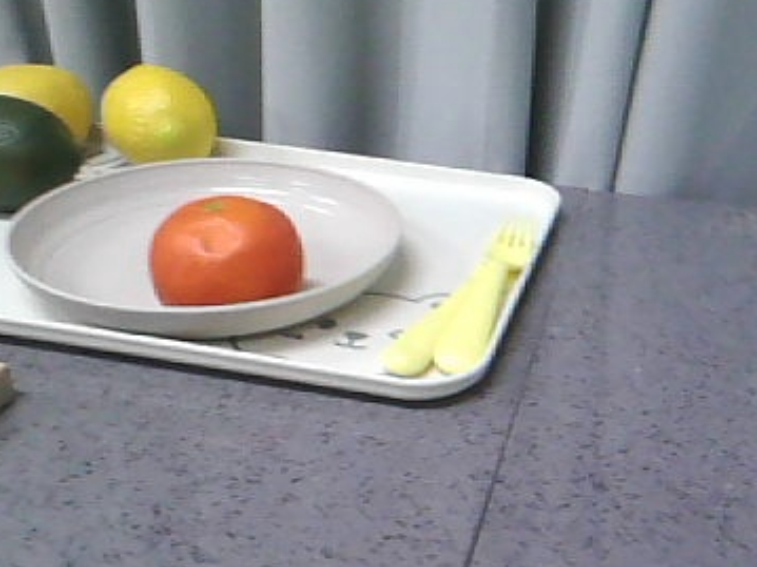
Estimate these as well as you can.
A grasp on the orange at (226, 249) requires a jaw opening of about seven centimetres.
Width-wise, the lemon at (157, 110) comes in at seven centimetres.
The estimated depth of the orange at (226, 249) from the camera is forty-seven centimetres.
